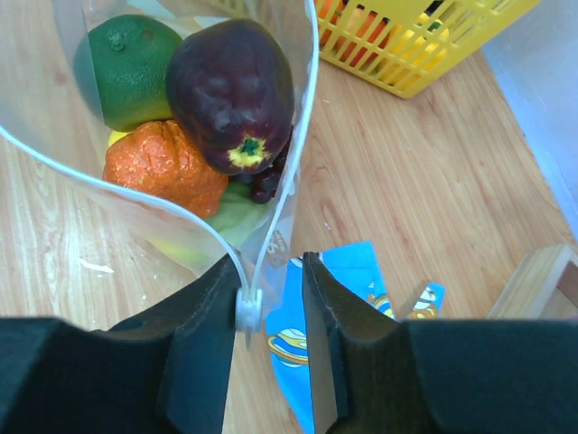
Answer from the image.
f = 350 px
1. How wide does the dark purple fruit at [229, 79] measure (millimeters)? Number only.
67
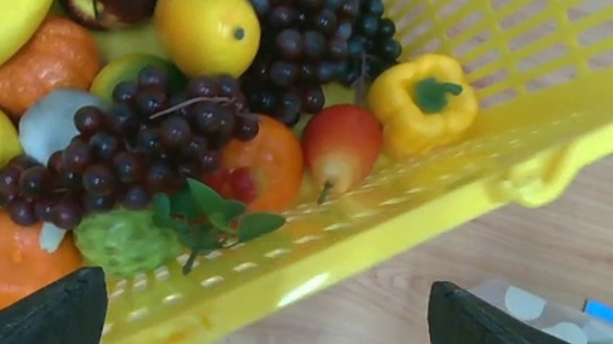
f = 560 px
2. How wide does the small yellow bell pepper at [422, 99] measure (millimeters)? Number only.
68
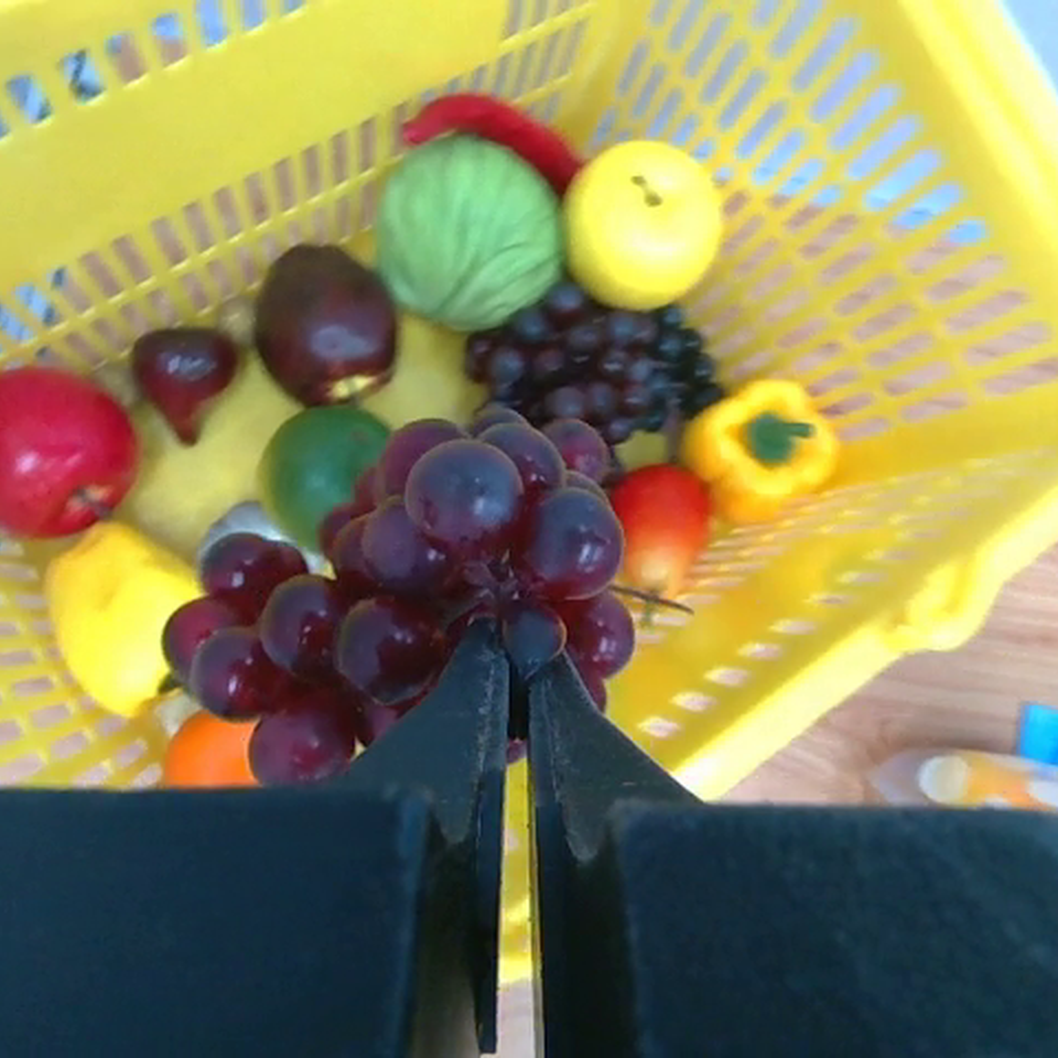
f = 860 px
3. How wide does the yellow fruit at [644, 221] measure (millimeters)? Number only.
77
